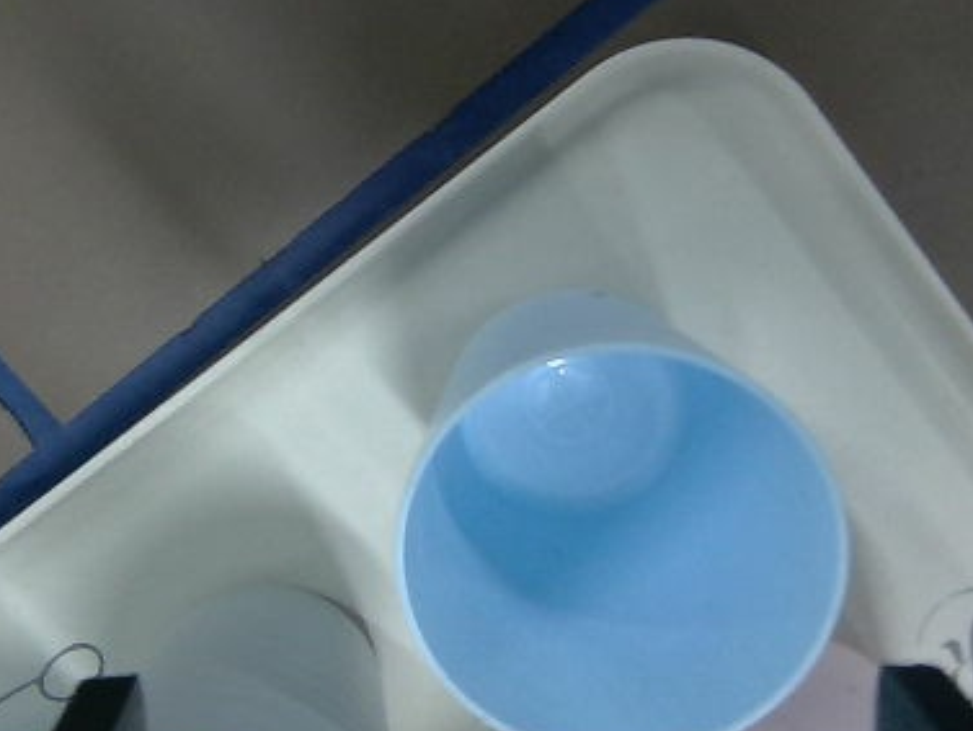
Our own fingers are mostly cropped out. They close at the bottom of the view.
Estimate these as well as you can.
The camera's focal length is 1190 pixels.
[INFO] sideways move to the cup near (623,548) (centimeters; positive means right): 3.2
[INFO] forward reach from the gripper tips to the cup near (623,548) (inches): 3.4
